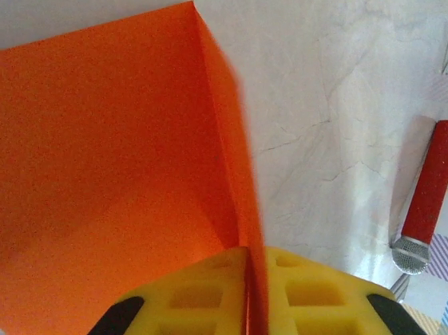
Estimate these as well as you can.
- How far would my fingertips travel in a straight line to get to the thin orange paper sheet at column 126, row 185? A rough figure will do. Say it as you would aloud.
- five centimetres
